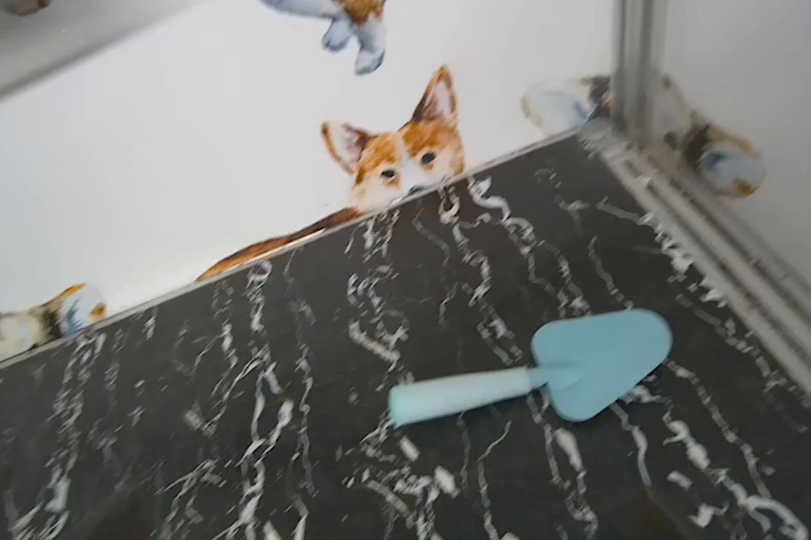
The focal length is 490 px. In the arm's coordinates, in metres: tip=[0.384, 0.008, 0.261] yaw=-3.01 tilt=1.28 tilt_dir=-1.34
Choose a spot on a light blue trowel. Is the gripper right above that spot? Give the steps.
Light blue trowel: pixel (593, 354)
Going straight down, the gripper lands: below the image
Error right in the image ~ 0.076 m
Error up in the image ~ 0.161 m
Image right, in the arm's axes = (cos(yaw), sin(yaw)) = (cos(-3.01), sin(-3.01)) = (-0.991, -0.131)
Image up, in the arm's axes = (-sin(yaw), cos(yaw)) = (0.131, -0.991)
Move = error right * image right + error up * image up = 0.076 * (-0.991, -0.131) + 0.161 * (0.131, -0.991) = (-0.054, -0.170) m
Target = tip + move = (0.384, 0.008) + (-0.054, -0.170) = (0.330, -0.162) m
Length of the move = sqrt((-0.054)**2 + (-0.170)**2) = 0.178 m
Lined up (within 0.02 m)? 0.178 >= 0.02, so no
